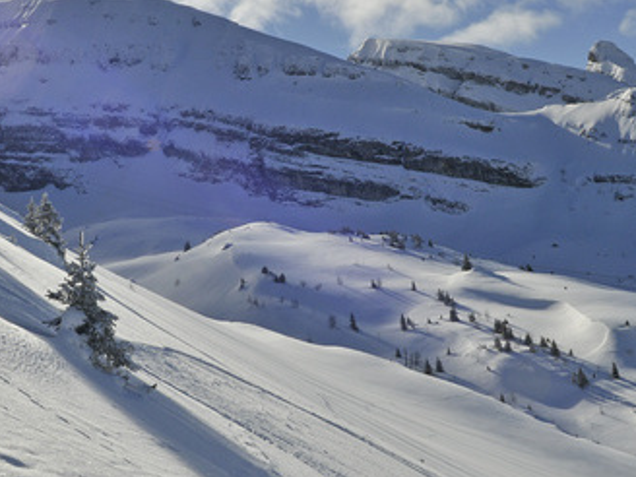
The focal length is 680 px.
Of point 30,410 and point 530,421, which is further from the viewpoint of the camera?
point 530,421

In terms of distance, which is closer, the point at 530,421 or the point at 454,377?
the point at 530,421

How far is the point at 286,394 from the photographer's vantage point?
13266 millimetres

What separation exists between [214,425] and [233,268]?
4801cm

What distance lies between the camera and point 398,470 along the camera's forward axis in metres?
9.90

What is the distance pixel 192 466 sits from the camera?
20.1ft

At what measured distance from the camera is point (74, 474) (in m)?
4.63

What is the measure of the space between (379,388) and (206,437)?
16042 mm

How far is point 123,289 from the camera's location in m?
20.2

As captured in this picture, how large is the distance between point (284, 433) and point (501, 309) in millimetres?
42270

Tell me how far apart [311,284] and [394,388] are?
29.3 m

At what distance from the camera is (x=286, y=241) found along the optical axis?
214ft

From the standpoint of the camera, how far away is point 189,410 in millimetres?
8199

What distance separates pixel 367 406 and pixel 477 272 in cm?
4164

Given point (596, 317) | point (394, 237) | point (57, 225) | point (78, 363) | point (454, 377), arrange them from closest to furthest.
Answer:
point (78, 363) → point (57, 225) → point (454, 377) → point (596, 317) → point (394, 237)

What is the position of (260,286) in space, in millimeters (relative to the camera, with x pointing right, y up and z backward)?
(-4493, -3544, -51476)

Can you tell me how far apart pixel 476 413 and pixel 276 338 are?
374 inches

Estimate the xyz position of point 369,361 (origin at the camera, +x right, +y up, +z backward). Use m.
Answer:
(1.90, -4.77, -26.90)

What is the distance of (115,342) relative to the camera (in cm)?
864

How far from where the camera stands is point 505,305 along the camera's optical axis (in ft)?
165

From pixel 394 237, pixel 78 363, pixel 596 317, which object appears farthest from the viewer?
pixel 394 237

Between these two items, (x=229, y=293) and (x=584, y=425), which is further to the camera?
(x=229, y=293)

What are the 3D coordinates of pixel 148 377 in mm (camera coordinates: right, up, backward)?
(-2275, -1829, -8963)
